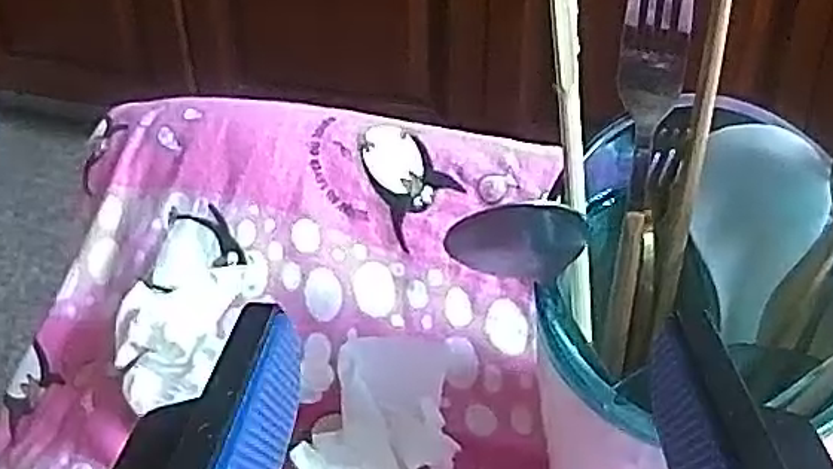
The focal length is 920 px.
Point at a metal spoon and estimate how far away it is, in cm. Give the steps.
Location: (512, 241)
Opposite edges: (444, 243), (583, 243)
Span in the image = 583 − 444 = 139 px
Physical span ≈ 3.7 cm
Depth = focal length × physical span / span in the image = 920 × 3.7 / 139 = 24.5 cm
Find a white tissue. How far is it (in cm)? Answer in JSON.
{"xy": [363, 462], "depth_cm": 32.8}
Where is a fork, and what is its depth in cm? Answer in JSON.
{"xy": [661, 6], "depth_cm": 30.5}
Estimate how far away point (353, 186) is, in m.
0.422
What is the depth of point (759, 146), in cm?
30.7
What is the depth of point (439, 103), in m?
1.170
